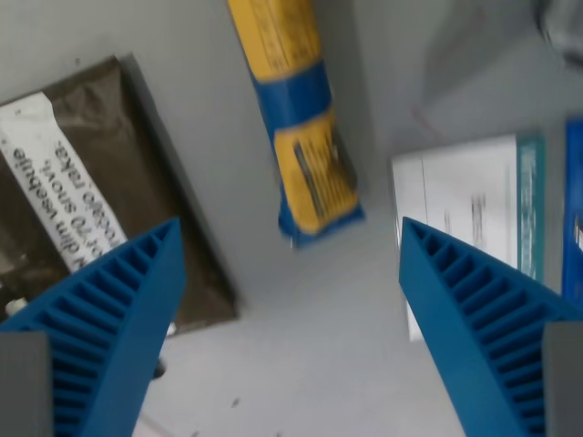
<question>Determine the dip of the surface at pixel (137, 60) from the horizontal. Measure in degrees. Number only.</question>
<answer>0</answer>
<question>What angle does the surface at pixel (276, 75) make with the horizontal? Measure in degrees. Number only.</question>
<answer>17</answer>
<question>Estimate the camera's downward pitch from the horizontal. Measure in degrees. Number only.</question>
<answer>67</answer>
